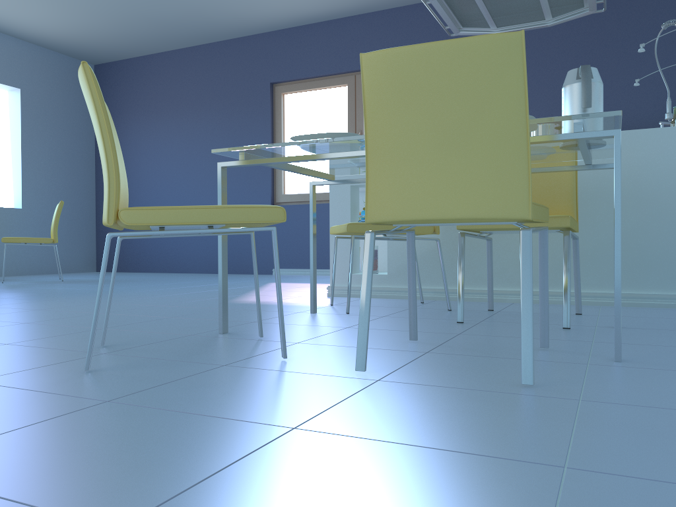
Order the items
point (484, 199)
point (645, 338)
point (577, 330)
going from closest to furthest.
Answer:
1. point (484, 199)
2. point (645, 338)
3. point (577, 330)

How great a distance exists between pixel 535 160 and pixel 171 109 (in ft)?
17.6

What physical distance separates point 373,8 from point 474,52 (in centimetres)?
469

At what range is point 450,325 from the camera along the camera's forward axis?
6.73 ft

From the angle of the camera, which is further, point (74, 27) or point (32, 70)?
point (32, 70)

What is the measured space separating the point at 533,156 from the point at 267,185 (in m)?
4.34

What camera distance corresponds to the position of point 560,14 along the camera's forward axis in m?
3.29

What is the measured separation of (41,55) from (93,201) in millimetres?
1705

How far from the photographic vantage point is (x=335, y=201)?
10.8ft

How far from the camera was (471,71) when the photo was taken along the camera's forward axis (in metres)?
1.18

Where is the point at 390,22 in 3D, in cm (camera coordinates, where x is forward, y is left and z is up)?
(545, -49, 215)

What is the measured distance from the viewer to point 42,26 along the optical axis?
583 cm

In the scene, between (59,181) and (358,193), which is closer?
(358,193)

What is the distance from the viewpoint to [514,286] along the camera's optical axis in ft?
9.42

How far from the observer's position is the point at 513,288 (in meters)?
2.87

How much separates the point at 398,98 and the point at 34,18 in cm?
569

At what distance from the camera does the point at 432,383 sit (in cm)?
119

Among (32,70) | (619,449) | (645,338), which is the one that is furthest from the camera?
(32,70)

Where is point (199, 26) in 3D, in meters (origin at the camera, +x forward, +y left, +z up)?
(5.85, 1.39, 2.27)

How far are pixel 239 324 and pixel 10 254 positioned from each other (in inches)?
197

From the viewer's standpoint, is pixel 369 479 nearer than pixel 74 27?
Yes

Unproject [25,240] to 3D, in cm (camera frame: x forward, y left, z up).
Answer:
(493, 263, 11)

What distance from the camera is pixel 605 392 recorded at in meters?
1.10
